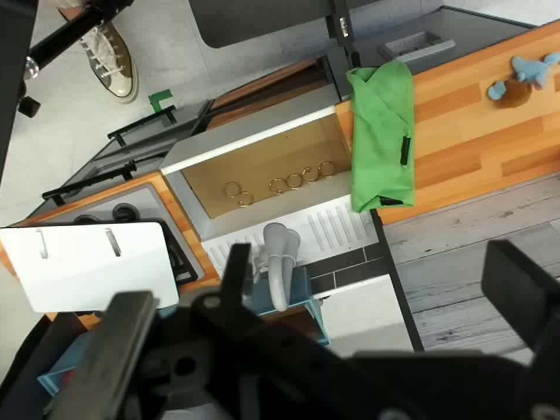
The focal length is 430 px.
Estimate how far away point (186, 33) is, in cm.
117.6
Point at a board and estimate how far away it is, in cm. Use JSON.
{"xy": [84, 268], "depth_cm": 82.1}
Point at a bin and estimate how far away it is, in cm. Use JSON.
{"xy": [303, 286], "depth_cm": 70.3}
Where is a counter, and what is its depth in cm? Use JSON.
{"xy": [452, 133], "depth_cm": 68.7}
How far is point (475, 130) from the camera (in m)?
0.683
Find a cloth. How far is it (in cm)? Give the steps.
Position in the image: (382, 133)
Endpoints: (379, 66), (384, 207)
Size in pixels = sqrt((384 - 379)^2 + (207 - 66)^2) = 141 px
Physical size: about 22.9 cm
Depth = focal length * physical size / size in pixels = 430 * 22.9 / 141 = 69.8 cm
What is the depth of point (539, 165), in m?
0.708
